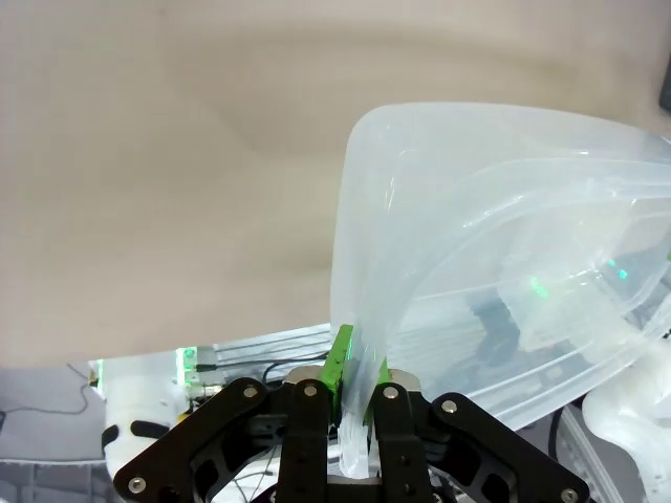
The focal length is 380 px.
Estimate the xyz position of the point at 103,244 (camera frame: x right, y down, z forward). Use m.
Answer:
(-0.189, -0.013, 0.283)

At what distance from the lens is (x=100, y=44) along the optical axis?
0.621 feet

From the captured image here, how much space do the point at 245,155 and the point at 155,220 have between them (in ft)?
0.300

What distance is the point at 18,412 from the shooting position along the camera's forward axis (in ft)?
4.727

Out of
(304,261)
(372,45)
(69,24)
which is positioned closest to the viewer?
(69,24)

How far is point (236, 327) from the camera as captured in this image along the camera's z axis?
15.54 inches

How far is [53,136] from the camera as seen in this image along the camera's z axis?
0.212 metres

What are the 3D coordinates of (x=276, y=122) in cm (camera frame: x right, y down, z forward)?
(-3.8, -10.3, 27.0)

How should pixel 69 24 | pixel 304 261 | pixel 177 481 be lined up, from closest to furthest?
1. pixel 177 481
2. pixel 69 24
3. pixel 304 261

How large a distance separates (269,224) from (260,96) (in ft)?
0.370

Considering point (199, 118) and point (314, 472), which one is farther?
point (199, 118)

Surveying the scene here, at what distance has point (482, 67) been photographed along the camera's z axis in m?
0.272

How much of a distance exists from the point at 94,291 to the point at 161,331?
0.086m

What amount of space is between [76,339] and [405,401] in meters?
0.366

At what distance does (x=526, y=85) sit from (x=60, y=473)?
3.005m

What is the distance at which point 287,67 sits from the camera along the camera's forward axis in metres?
0.246

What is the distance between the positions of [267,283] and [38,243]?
0.219m

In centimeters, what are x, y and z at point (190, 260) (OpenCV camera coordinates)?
(-12.1, 0.1, 32.3)

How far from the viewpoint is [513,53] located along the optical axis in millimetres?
268

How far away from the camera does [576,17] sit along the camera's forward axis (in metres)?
0.250

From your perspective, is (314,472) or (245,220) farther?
(245,220)

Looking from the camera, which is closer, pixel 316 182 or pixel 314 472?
pixel 314 472

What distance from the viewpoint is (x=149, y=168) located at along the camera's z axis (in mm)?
259
